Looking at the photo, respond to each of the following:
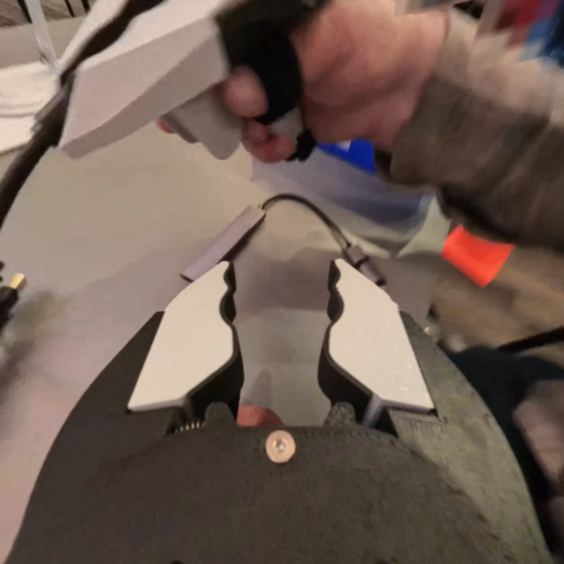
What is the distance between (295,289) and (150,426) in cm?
16.6

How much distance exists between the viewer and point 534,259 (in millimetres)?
1392

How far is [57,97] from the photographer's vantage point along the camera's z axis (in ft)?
0.259

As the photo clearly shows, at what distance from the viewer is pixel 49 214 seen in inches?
8.48

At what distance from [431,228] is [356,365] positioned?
281 millimetres

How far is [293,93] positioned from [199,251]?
0.492 feet

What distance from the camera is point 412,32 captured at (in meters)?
0.125

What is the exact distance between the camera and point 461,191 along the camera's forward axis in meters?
0.190

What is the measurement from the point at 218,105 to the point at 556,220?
25.4 cm

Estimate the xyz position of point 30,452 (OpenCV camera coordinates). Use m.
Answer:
(-0.140, 0.095, 0.132)

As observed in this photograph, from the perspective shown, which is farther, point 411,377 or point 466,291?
point 466,291

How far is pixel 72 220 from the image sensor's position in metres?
0.216

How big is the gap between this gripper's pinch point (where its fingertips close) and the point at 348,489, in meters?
0.111

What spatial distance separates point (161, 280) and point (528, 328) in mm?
1588

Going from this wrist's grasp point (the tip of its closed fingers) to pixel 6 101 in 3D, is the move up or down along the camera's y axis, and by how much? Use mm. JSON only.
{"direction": "up", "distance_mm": 197}

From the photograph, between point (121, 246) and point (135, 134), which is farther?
point (135, 134)

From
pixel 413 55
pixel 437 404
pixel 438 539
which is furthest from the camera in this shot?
pixel 413 55

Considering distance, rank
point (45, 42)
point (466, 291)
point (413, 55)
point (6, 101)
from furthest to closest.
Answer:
point (466, 291) > point (45, 42) > point (6, 101) > point (413, 55)

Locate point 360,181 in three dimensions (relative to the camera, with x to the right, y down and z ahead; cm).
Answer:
(10.4, -13.4, 31.3)

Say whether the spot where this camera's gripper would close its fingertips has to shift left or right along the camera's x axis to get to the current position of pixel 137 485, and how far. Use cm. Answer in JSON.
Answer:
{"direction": "left", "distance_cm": 2.7}

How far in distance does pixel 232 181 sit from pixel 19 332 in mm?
225

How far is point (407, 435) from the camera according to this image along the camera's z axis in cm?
5.4

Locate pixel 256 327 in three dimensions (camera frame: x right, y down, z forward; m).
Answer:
(-0.021, 0.036, 0.190)

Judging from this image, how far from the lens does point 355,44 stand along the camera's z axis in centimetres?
11.7

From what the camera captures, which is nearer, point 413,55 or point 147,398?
point 147,398

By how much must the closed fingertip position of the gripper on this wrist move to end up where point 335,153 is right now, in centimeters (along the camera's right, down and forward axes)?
(7.5, -16.8, 18.6)

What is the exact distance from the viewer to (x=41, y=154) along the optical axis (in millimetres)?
79
